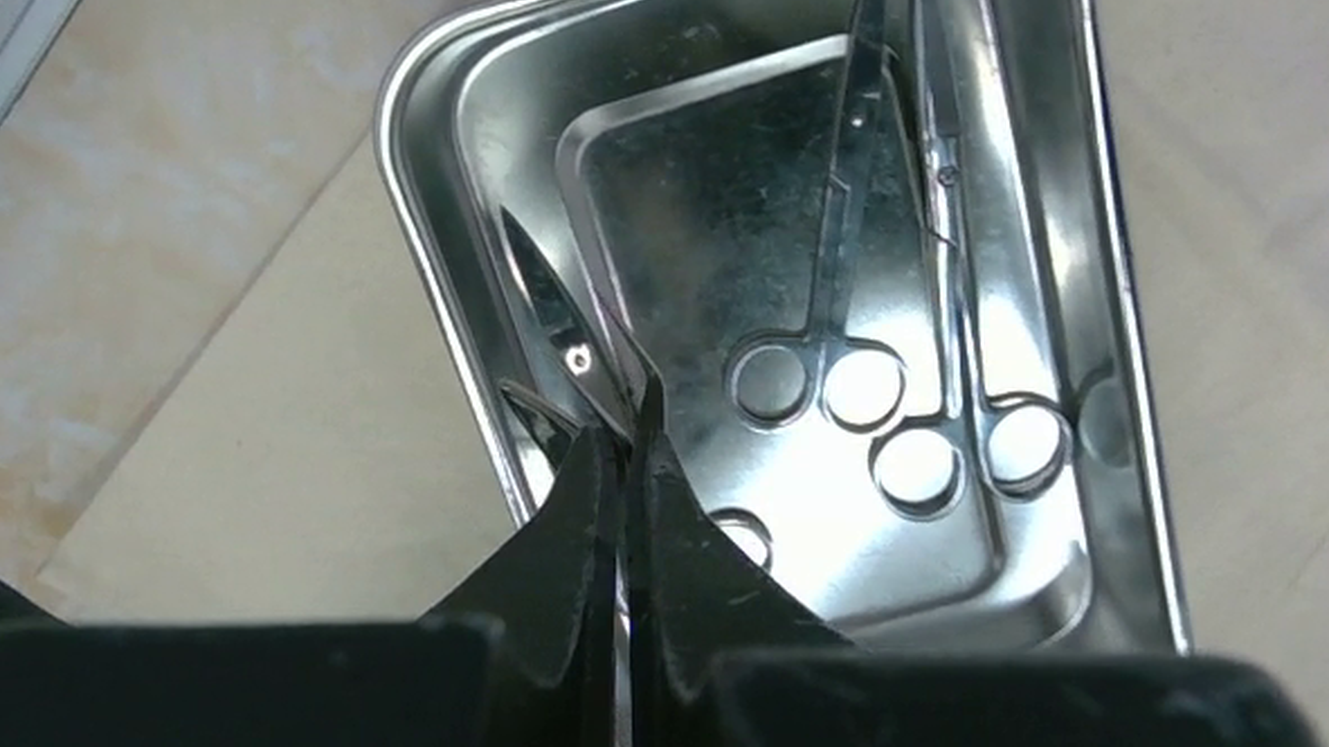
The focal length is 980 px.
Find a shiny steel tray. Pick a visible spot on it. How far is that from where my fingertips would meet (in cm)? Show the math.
Where the fingertips would meet: pixel (627, 450), depth ~ 14.9 cm
Shiny steel tray: pixel (925, 471), depth ~ 28.7 cm
Ahead = object depth - fingertip depth = 28.7 - 14.9 = 13.8 cm
Right of the fingertips ~ 8.8 cm
Down from the fingertips ~ 2.4 cm
Total distance = sqrt(ahead**2 + right**2 + down**2) = sqrt(13.8**2 + 8.8**2 + 2.4**2) = 16.5 cm
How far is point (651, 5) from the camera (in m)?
0.250
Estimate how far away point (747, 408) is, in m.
0.282
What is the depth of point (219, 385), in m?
0.284
